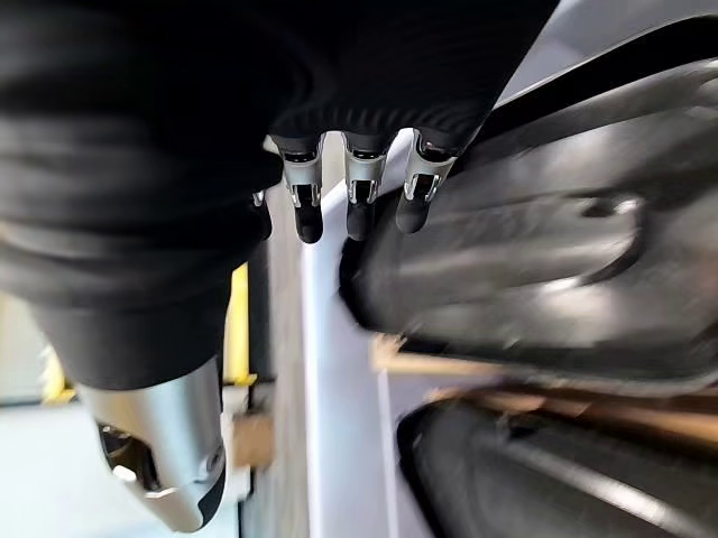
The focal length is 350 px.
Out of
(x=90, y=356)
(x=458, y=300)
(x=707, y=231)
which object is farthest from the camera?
(x=458, y=300)

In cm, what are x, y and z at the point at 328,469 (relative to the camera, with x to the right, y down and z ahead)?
(-1.4, 18.6, 36.1)

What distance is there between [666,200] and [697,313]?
4.9cm

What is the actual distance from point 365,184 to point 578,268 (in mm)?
114

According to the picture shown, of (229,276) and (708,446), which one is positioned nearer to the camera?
(229,276)

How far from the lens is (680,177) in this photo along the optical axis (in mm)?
149

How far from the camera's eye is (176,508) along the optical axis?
8.9cm

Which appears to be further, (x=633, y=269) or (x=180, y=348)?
(x=633, y=269)

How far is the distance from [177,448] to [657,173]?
8.25 inches

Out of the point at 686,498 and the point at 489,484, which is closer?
the point at 686,498

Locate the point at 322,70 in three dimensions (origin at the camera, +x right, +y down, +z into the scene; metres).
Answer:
(-0.003, -0.037, 0.060)

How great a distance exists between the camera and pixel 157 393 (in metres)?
0.070

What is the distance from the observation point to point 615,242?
16.4 centimetres

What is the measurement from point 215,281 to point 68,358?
0.095ft

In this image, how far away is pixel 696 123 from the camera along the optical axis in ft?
0.478

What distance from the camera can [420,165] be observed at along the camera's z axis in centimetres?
13.3

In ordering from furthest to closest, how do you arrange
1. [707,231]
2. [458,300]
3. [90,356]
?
[458,300], [707,231], [90,356]

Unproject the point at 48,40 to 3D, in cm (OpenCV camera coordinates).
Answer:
(-3.2, -2.6, 3.8)

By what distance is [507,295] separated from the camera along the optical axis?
0.205m

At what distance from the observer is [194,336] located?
69mm

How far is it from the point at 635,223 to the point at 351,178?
0.129 m

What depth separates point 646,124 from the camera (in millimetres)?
159

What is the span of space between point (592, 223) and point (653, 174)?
0.030 meters
